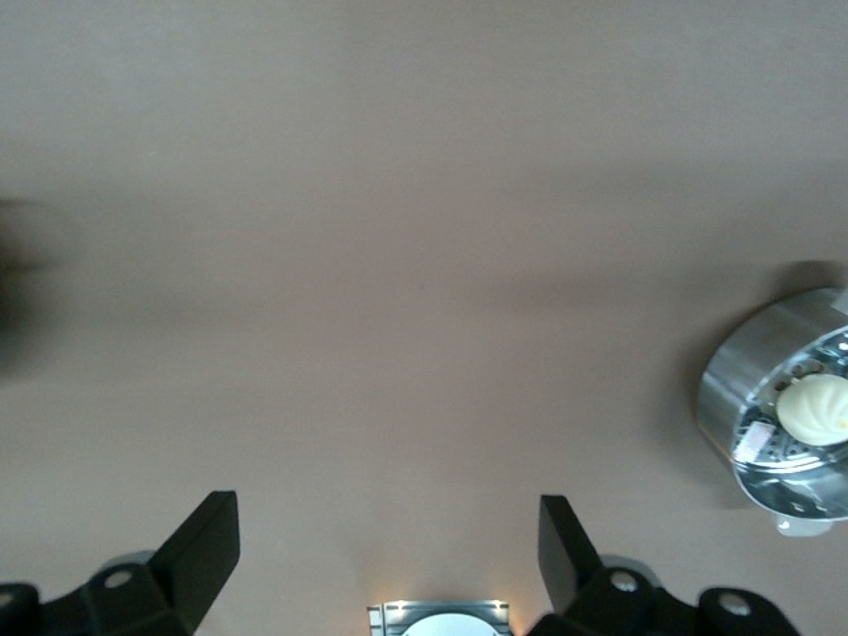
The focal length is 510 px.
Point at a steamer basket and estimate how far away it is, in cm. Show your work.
Pixel: (782, 424)
Endpoints: (772, 305), (772, 510)
Apparent span = 510 - 305 = 205 px
Real span ~ 22.2 cm
Depth = focal length * real span / apparent span = 510 * 22.2 / 205 = 55.2 cm
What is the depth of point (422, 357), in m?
0.549
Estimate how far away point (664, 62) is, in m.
0.434
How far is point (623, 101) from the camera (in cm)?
44.6
